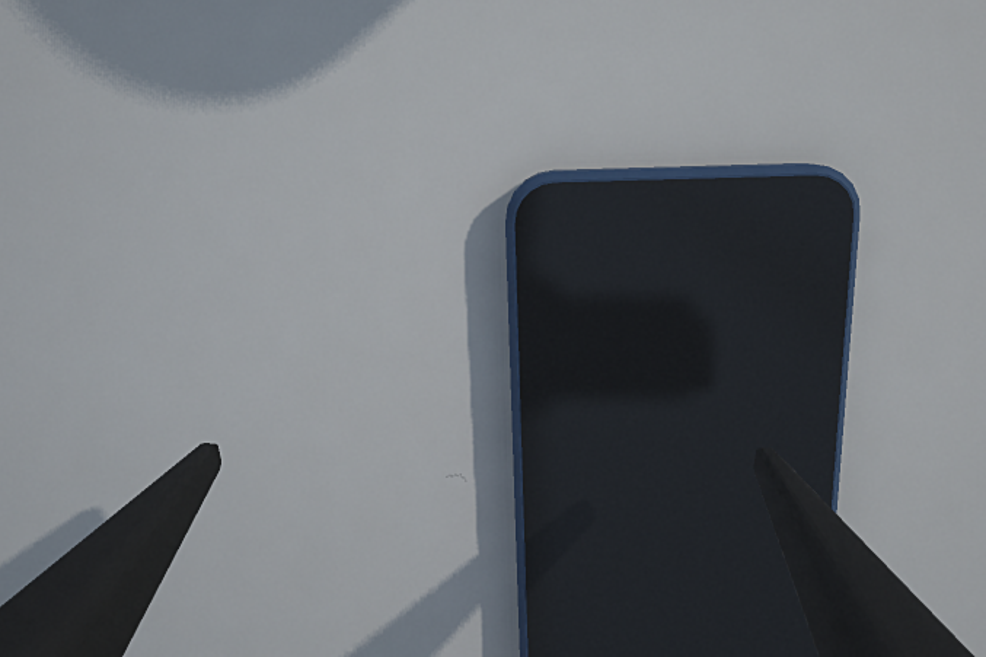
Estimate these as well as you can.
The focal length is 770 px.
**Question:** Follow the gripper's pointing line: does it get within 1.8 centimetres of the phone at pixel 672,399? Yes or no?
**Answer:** no

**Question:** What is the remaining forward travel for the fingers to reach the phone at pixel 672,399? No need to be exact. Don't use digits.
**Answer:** two centimetres

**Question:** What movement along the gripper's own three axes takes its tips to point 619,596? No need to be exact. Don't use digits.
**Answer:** three centimetres right, then five centimetres down, then one centimetre forward

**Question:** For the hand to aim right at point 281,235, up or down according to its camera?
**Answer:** up

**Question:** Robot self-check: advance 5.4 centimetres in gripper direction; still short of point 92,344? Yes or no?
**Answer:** no

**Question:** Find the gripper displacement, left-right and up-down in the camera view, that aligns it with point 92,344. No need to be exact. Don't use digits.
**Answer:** nine centimetres left, then zero centimetres up

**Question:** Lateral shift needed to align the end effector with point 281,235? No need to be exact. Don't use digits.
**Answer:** five centimetres left

